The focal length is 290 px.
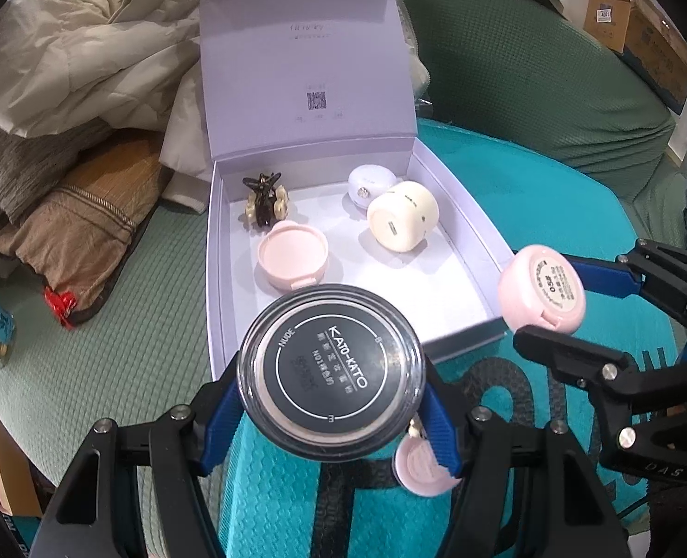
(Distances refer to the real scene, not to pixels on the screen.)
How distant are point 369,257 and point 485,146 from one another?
33.7cm

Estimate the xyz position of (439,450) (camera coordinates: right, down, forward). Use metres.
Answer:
(0.030, 0.053, 0.073)

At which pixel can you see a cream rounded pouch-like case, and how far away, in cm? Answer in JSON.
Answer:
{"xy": [403, 216], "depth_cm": 21.8}

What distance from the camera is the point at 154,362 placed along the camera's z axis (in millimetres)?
190

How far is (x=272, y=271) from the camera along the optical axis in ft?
0.70

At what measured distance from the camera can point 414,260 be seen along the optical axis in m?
0.25

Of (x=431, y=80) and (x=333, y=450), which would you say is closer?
(x=333, y=450)

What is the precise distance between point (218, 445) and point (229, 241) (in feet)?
0.69

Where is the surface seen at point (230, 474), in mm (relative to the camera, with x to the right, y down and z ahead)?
(-75, 133, 150)

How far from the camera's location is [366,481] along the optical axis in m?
0.15

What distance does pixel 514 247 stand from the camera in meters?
0.28

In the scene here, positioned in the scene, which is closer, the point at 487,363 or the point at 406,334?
the point at 406,334

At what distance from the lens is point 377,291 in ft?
0.76

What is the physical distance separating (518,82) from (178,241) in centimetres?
60.1

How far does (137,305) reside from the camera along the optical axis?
0.22 metres

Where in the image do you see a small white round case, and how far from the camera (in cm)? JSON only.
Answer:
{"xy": [368, 186], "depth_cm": 25.7}

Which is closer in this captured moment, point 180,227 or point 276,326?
point 276,326

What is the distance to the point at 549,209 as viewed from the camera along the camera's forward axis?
1.083 ft

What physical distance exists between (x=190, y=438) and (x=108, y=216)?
0.27 meters

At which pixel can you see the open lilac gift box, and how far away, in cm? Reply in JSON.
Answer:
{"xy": [461, 223], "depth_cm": 24.9}

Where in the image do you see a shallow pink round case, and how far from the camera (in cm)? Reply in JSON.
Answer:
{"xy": [292, 259], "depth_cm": 22.1}

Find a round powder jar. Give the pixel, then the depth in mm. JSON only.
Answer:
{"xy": [330, 374], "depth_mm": 90}
